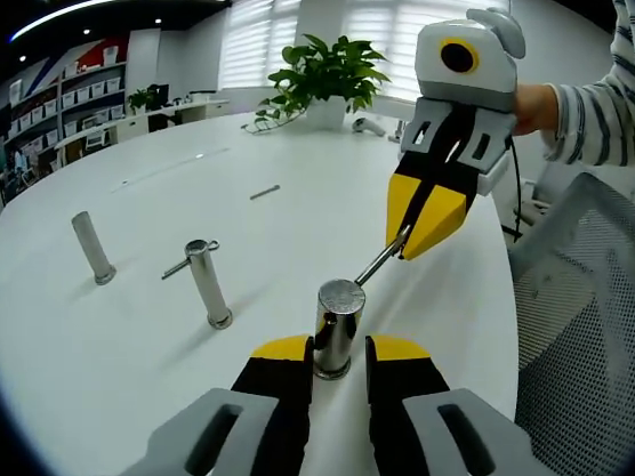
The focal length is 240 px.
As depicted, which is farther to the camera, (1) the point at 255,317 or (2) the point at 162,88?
(2) the point at 162,88

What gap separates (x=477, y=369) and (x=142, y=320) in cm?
24.4

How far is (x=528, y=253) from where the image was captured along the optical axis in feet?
0.713

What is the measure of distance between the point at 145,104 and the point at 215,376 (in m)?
3.466

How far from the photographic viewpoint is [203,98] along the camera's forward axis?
290.9cm

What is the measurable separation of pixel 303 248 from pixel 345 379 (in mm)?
130

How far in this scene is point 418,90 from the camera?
6.100ft

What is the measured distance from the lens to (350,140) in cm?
67.3

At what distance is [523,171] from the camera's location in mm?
1562

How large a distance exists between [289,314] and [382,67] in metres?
2.574

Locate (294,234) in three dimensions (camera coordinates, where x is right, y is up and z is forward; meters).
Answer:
(-0.024, 0.003, 0.245)

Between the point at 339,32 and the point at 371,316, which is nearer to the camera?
the point at 371,316

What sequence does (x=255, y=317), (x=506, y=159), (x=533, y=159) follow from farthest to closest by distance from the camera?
(x=533, y=159) > (x=255, y=317) > (x=506, y=159)

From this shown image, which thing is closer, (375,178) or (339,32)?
(375,178)

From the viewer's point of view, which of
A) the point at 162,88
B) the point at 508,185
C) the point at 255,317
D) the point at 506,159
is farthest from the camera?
the point at 162,88

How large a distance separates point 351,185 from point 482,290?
245 mm

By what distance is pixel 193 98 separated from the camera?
2920mm

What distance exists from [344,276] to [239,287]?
8.6 cm

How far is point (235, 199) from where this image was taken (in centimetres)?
30.2

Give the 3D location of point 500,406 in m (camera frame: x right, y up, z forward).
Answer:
(0.117, -0.114, 0.094)

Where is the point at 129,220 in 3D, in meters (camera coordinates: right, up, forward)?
(-0.241, 0.019, 0.239)

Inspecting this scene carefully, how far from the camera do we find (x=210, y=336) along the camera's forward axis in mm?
140

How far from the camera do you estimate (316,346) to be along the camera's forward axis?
0.370 ft
